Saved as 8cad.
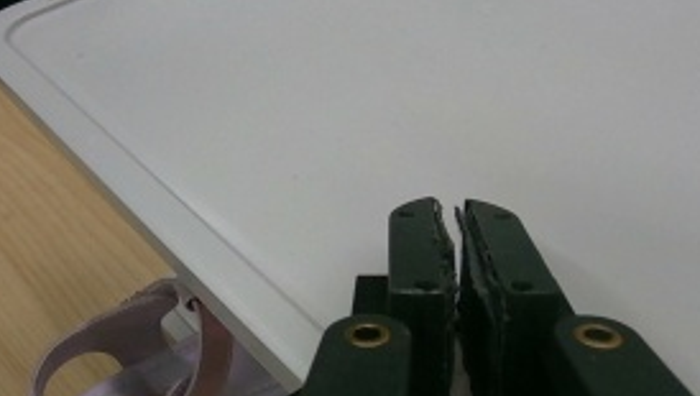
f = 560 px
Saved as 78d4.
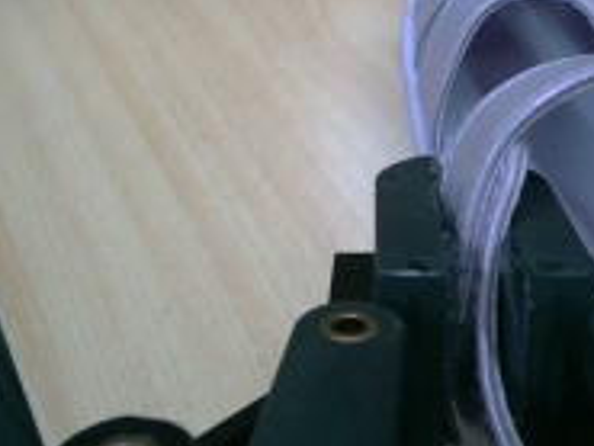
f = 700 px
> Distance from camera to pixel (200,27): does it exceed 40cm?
Nope.
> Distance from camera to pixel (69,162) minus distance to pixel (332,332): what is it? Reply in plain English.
About 14.0cm.
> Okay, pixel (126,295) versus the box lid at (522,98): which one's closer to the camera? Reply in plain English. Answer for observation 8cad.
The box lid at (522,98).
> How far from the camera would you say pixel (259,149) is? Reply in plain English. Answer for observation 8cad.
The depth is 14.3cm.
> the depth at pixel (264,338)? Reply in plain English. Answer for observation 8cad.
The camera is 10.3cm from pixel (264,338).
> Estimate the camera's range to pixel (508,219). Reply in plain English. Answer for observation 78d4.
8.6cm or so.
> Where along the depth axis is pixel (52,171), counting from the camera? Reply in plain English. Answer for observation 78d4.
It's about 21.2cm away.
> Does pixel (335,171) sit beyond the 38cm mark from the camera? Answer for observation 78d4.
Nope.
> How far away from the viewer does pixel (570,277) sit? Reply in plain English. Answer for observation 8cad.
10.8cm from the camera.
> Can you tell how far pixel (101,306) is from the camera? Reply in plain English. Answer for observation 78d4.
Looks like 18.5cm.
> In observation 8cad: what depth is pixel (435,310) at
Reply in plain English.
Around 7.4cm.
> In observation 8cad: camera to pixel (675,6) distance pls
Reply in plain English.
Around 17.5cm.
